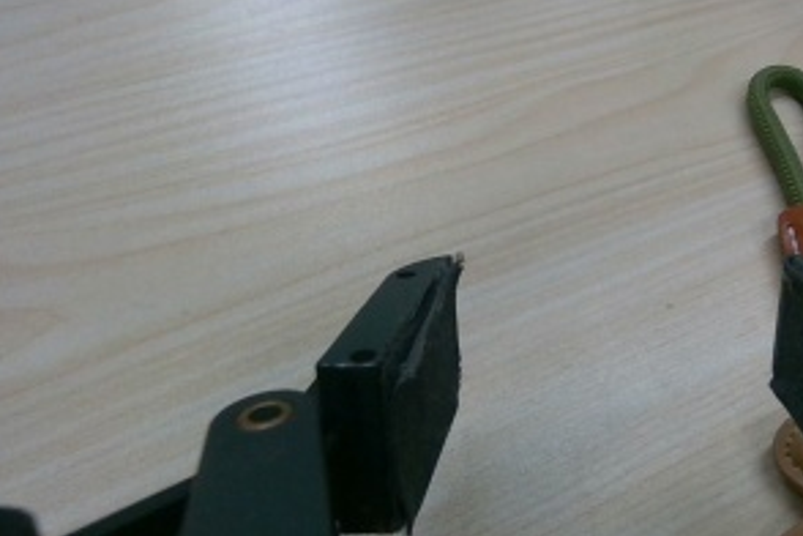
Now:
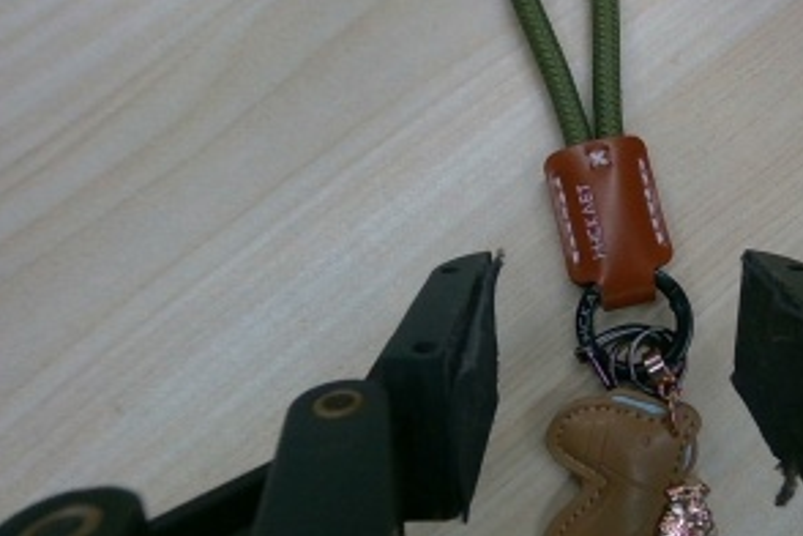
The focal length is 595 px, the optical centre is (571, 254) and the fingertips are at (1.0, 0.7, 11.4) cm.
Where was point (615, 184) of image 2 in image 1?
out of view
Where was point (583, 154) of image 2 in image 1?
out of view
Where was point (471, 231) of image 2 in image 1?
[698, 262]
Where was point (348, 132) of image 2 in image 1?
[607, 172]
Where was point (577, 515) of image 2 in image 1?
out of view
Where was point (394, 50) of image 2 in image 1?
[653, 130]
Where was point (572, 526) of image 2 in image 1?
out of view
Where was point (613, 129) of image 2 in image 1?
out of view
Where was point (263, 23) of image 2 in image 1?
[557, 97]
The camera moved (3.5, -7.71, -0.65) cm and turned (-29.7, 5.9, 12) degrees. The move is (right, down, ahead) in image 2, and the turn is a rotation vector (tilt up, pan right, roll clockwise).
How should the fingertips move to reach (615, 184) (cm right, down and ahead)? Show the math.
Same point in image 1: out of view, so can't triangulate
Depth by eye ~ 13.9 cm
Right of the camera = (x - centre x) * depth / focal length = (615 - 571) * 13.9 / 595 = 1.0 cm
Down from the camera = (y - centre y) * depth / focal length = (184 - 254) * 13.9 / 595 = -1.6 cm
Offset = (right, down, depth) - fingertips = (1.0, -1.6, 13.9) - (1.0, 0.7, 11.4) = (0.0, -2.3, 2.5) cm
Would the fingertips close on that exact spot? no
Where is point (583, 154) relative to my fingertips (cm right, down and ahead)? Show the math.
Same point in image 1: out of view, so can't triangulate
Depth by eye ~ 14.0 cm
Right of the camera = (x - centre x) * depth / focal length = (583 - 571) * 14.0 / 595 = 0.3 cm
Down from the camera = (y - centre y) * depth / focal length = (154 - 254) * 14.0 / 595 = -2.4 cm
Offset = (right, down, depth) - fingertips = (0.3, -2.4, 14.0) - (1.0, 0.7, 11.4) = (-0.7, -3.1, 2.6) cm
Would the fingertips close on that exact spot? no
